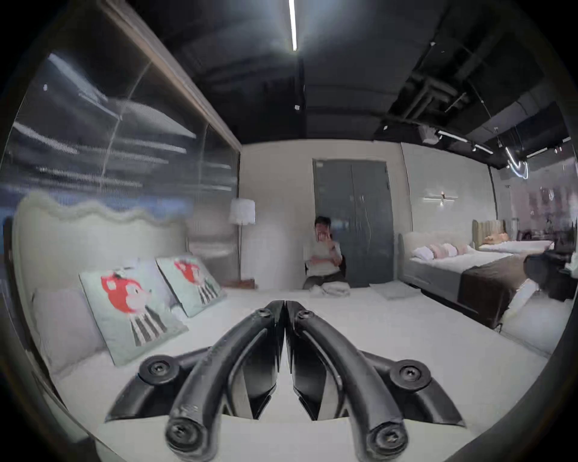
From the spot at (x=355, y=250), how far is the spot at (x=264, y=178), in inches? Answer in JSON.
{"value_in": 81.9}
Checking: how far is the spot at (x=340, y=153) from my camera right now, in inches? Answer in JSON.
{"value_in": 114.1}
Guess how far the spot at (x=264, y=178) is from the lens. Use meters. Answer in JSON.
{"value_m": 3.015}
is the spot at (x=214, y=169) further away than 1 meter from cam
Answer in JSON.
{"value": true}
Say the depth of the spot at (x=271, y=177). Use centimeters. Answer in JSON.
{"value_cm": 300.2}
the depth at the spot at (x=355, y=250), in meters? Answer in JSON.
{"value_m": 2.828}
